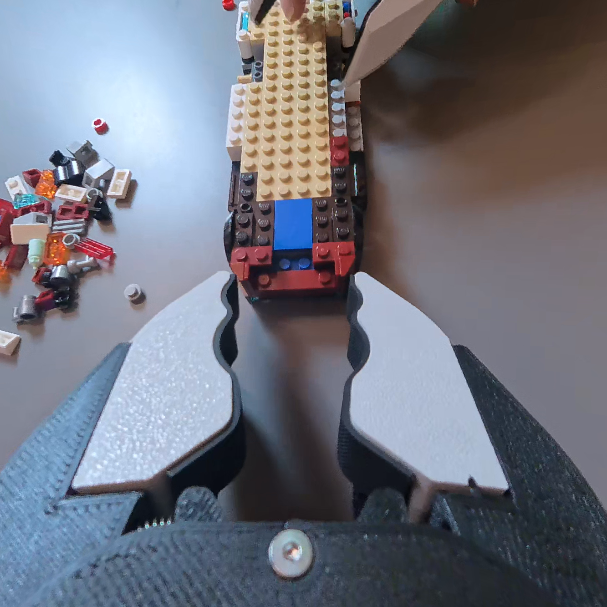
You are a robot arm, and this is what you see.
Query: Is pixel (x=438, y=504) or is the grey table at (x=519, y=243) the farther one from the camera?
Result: The grey table at (x=519, y=243)
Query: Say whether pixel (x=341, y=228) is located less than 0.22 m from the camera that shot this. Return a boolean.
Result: True
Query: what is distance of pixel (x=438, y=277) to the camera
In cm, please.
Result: Around 15.9 cm
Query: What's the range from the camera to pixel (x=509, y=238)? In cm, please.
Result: Around 16.2 cm
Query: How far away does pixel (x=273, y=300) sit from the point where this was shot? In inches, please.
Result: Around 6.4 in
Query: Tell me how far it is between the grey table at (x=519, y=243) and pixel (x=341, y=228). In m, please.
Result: Around 0.080 m
